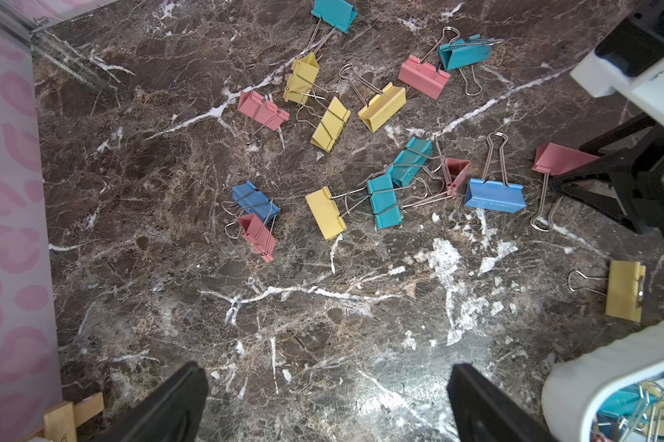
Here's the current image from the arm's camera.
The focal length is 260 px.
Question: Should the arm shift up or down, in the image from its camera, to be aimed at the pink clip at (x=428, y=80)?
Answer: up

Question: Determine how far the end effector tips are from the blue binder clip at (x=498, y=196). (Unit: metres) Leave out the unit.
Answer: 0.250

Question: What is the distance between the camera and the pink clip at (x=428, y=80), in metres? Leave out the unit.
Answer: 0.283

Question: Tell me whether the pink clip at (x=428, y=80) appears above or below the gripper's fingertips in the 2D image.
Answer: above

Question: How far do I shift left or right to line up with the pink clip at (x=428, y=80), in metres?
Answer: 0.112 right

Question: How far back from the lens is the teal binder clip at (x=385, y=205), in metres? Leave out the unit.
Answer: 0.276

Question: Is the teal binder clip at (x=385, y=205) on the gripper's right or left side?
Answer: right

